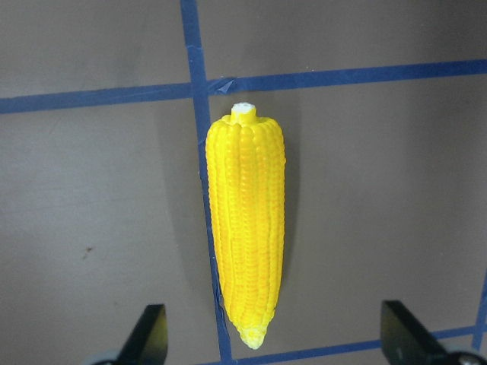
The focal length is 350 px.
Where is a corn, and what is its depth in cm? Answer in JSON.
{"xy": [245, 229], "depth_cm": 21.7}
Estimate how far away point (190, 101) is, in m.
0.234
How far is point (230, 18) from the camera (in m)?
0.220
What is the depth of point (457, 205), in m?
0.282
